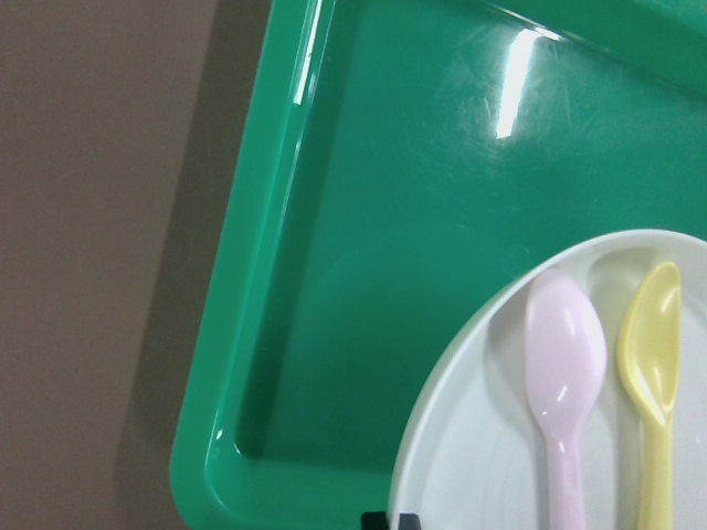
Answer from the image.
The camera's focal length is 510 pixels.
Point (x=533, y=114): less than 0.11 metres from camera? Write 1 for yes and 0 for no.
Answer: 0
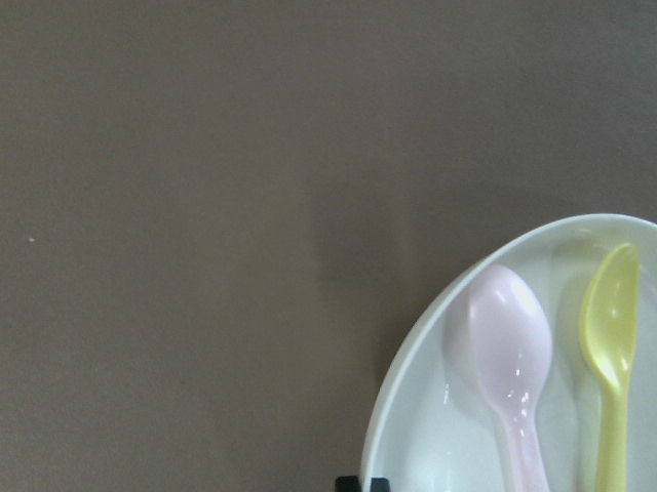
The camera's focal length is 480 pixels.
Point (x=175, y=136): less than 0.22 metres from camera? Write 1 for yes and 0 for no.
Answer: 1
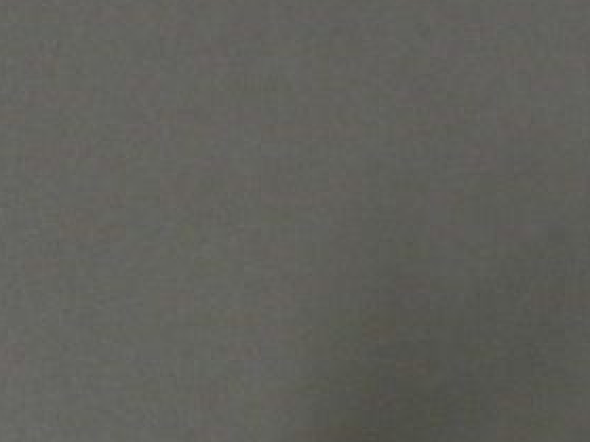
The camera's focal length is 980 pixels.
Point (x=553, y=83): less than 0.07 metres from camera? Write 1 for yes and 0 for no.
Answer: 0
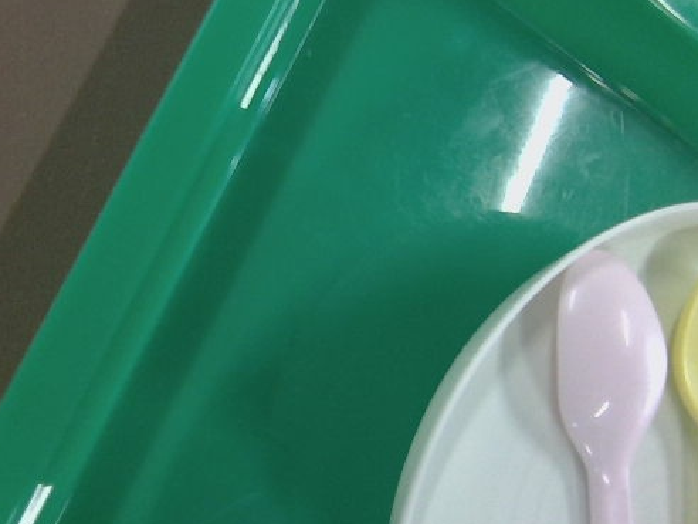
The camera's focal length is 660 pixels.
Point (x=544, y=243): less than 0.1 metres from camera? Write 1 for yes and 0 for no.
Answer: 0
